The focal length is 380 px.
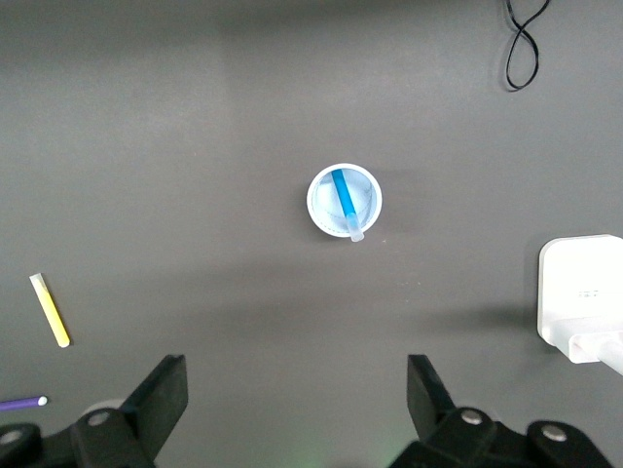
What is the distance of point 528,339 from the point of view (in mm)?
589

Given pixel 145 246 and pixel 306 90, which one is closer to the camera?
pixel 306 90

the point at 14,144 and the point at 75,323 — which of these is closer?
the point at 14,144

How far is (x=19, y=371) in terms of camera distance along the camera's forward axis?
0.668 meters

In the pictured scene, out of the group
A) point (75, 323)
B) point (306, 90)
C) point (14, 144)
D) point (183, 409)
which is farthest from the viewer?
point (75, 323)

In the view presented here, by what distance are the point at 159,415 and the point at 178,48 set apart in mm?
530

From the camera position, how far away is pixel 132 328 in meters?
0.631

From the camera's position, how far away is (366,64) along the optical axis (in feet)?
1.681

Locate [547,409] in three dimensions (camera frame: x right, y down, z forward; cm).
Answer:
(38.5, 28.6, 61.5)

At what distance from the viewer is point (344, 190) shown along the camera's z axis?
1.617ft

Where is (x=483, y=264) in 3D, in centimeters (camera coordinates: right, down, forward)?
(25.5, 4.4, 56.6)

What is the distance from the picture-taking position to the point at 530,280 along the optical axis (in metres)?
0.567

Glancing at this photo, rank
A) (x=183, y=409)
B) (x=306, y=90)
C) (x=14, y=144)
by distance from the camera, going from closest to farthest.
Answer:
(x=183, y=409), (x=306, y=90), (x=14, y=144)

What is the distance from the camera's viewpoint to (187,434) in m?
0.675

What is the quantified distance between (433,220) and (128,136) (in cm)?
47.0

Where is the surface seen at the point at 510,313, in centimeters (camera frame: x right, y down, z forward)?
(30.5, 12.1, 58.1)

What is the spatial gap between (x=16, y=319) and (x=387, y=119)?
0.699 meters

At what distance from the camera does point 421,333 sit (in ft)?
1.965

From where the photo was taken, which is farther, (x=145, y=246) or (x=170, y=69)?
(x=145, y=246)

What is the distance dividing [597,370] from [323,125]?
577 mm

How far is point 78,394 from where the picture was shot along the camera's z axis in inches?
26.40

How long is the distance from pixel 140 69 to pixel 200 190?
18.8 cm

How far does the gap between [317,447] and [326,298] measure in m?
0.283
